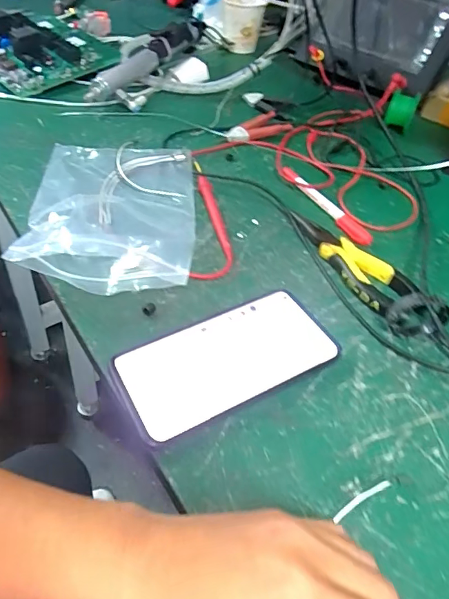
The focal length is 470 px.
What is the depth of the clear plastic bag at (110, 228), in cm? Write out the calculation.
Opposite edges: (2, 255), (193, 255)
Actual span ≈ 18.6 cm
Apparent span = 193 − 2 = 191 px
Depth = focal length × actual span ÷ apparent span = 470 × 18.6 ÷ 191 = 45.8 cm
